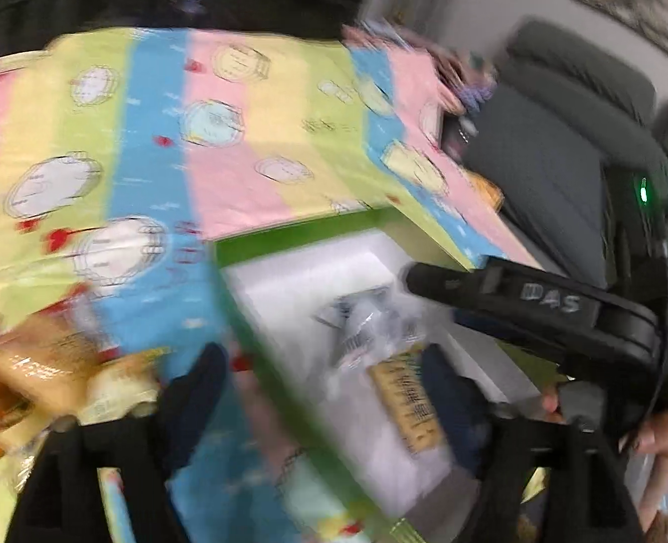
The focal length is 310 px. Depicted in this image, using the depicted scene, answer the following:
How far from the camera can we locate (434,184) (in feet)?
2.067

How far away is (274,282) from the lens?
0.951 ft

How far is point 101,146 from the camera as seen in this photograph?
1.198ft

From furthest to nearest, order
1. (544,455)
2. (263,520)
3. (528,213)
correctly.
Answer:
(528,213)
(263,520)
(544,455)

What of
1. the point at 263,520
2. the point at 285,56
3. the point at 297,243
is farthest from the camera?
the point at 285,56

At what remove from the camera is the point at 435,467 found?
0.194m

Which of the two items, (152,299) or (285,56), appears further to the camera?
(285,56)

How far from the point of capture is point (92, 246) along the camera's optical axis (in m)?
0.254

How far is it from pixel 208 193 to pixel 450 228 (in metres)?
0.378

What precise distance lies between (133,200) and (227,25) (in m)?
1.018

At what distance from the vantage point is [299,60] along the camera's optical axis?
0.517 m

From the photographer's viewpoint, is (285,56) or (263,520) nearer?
(263,520)

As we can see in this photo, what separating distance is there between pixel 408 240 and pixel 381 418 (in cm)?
18.2

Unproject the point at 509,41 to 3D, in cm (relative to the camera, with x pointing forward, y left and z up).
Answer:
(71.6, -62.1, 79.6)

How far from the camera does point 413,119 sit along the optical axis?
0.657 meters

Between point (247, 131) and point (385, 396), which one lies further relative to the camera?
point (247, 131)

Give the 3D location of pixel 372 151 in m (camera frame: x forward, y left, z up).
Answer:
(0.608, -0.081, 0.251)

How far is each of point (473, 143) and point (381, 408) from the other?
0.695 meters

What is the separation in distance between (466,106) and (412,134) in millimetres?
198

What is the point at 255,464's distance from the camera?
0.562ft

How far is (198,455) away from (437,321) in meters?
0.254

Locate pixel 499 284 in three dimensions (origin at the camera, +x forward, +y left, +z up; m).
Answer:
(0.104, -0.062, -0.005)

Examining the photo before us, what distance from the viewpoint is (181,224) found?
0.314 metres
